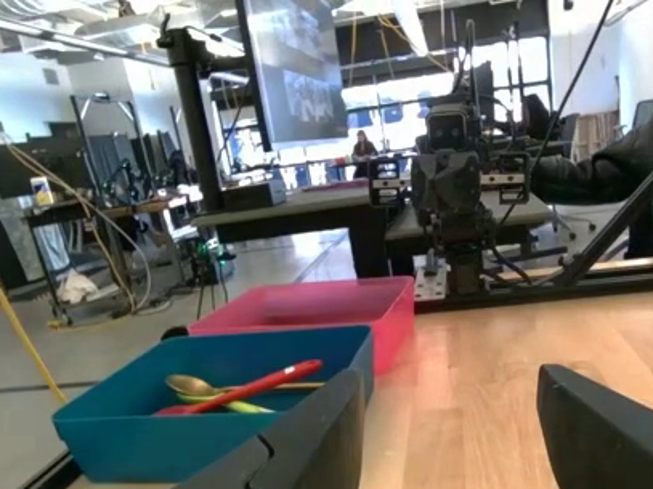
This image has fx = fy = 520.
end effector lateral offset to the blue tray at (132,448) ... left: 0.231 meters
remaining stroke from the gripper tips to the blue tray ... 0.260 meters
